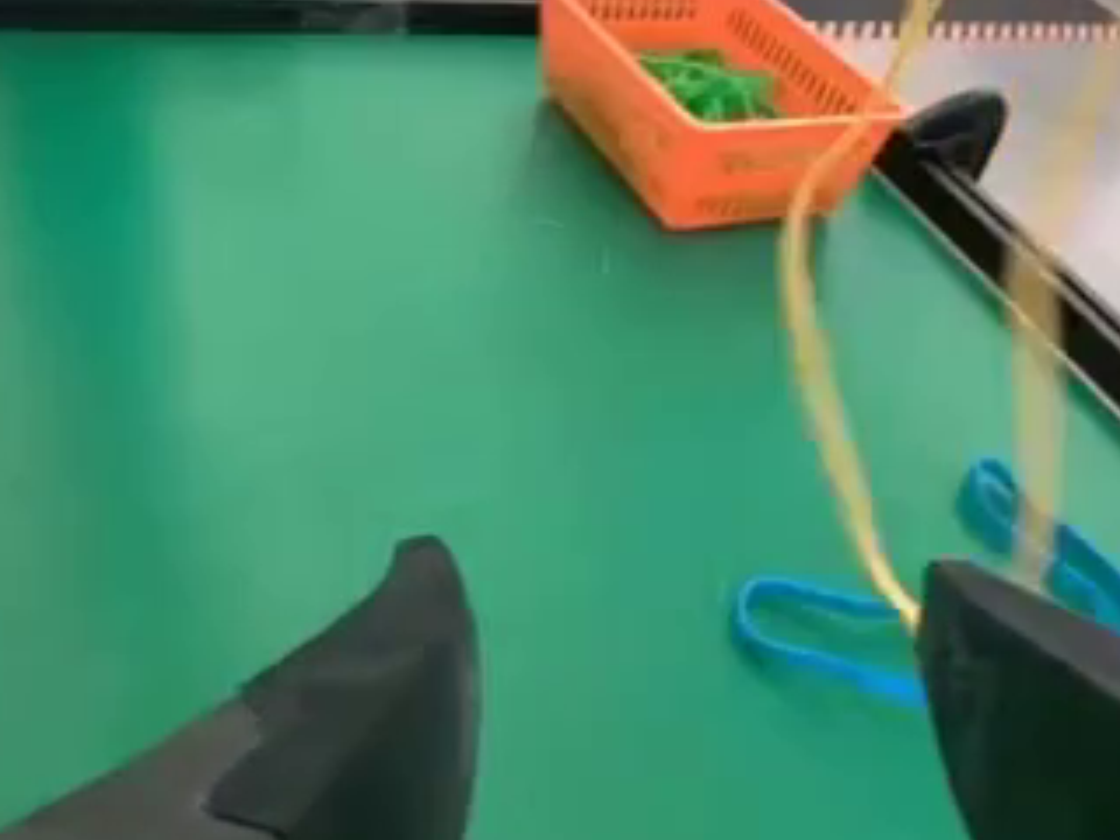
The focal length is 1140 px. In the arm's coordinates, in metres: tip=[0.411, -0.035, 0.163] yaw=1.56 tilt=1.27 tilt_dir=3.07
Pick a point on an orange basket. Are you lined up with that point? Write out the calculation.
Orange basket: at (712, 173)
Where the gripper would land, going straight down: below the image
Gap right in the image ≈ 0.053 m
Gap up in the image ≈ 0.337 m
Image right, in the arm's axes = (cos(yaw), sin(yaw)) = (cos(1.56), sin(1.56)) = (0.011, 1.000)
Image up, in the arm's axes = (-sin(yaw), cos(yaw)) = (-1.000, 0.011)
Move = gap right × image right + gap up × image up = 0.053 × (0.011, 1.000) + 0.337 × (-1.000, 0.011) = (-0.336, 0.057) m
New position = tip + move = (0.411, -0.035) + (-0.336, 0.057) = (0.075, 0.022) m
Distance to move = √((-0.336)² + 0.057²) = 0.341 m
Lined up (within 0.02 m)? 0.341 ≥ 0.02, so no
